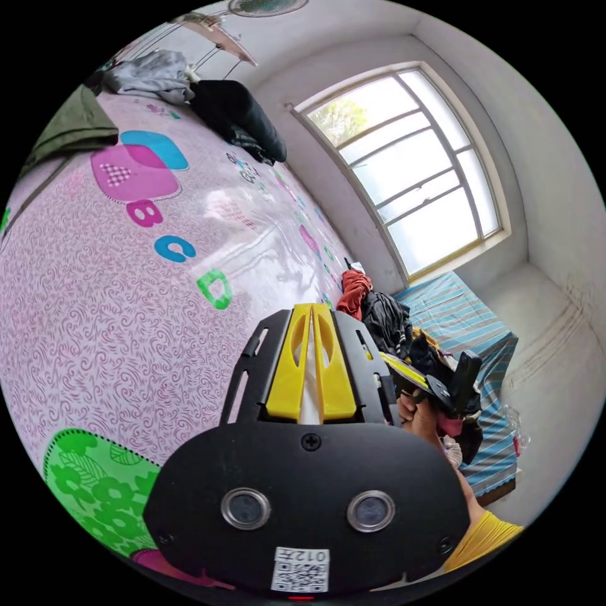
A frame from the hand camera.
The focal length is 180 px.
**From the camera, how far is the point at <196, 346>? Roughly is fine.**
8 in

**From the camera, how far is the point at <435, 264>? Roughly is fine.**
112 in

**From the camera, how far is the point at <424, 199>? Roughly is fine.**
90 in

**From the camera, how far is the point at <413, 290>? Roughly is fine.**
109 in

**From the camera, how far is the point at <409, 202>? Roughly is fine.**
94 in

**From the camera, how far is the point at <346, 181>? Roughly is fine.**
88 in

